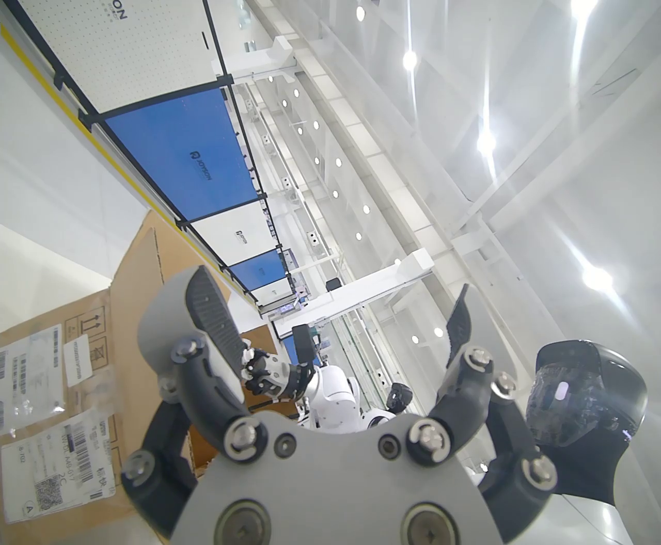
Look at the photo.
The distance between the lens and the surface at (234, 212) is 3.22m.
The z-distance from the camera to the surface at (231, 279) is 4.55m.
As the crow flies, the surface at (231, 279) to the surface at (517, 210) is 5.16m.
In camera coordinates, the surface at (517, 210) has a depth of 4.05m.
